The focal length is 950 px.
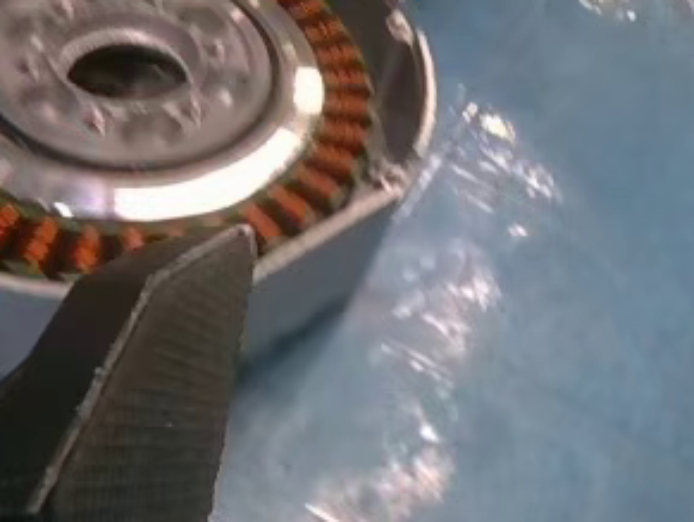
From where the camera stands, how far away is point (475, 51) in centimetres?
20.6

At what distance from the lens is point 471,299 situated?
168 mm

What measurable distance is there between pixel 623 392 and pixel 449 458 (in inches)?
1.40

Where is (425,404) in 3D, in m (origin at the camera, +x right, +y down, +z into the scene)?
(0.013, 0.023, 0.155)

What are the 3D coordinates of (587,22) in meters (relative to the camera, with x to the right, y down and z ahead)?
(0.059, -0.058, 0.220)

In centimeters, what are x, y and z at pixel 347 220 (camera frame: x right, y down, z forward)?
(0.0, -0.6, 13.2)

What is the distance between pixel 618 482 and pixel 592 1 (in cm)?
12.7

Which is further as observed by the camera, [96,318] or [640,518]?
[640,518]

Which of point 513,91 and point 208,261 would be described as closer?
point 208,261

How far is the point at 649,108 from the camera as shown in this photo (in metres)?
0.208

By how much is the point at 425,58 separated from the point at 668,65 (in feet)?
0.305

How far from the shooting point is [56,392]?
6.9 centimetres

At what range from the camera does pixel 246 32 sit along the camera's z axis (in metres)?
0.155

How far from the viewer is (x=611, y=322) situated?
171mm

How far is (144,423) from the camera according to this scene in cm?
7.5

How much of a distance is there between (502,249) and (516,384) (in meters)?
0.029

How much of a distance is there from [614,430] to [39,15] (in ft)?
0.376

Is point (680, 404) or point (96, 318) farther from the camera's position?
point (680, 404)

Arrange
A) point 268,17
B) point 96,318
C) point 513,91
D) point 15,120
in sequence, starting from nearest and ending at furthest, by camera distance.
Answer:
point 96,318 < point 15,120 < point 268,17 < point 513,91

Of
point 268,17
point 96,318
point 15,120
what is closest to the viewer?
point 96,318

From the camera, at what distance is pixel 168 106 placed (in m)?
0.144

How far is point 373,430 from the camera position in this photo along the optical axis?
0.496 feet

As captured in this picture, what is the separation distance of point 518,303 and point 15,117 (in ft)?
0.291
